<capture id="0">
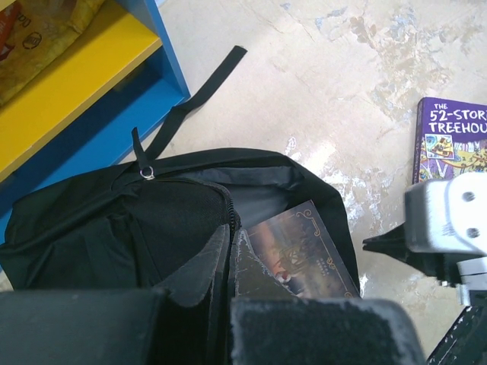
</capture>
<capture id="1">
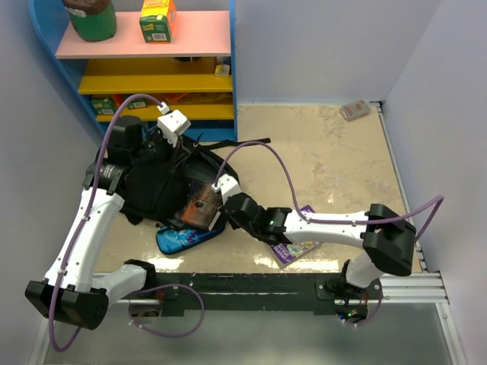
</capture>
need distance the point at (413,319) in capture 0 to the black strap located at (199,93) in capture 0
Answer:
0.463m
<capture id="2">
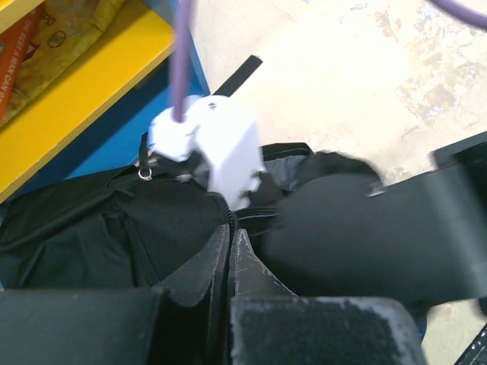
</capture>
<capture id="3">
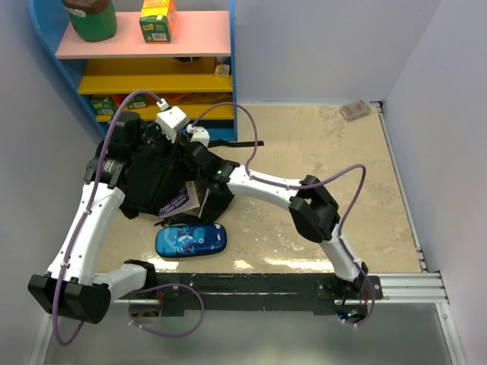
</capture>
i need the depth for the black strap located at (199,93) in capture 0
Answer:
0.498m
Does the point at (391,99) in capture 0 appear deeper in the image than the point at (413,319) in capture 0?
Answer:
yes
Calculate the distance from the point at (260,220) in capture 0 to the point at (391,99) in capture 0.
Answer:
0.313m
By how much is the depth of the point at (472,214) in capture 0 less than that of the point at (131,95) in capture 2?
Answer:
0.330m
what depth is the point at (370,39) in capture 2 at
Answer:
0.501m
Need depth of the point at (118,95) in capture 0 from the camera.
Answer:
0.487m
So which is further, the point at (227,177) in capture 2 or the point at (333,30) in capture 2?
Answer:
the point at (333,30) in capture 2
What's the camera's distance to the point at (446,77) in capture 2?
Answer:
0.472m
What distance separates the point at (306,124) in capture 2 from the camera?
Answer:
0.467m
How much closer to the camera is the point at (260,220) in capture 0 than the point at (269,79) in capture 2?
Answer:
0.131m
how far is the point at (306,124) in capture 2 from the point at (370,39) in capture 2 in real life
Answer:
0.196m
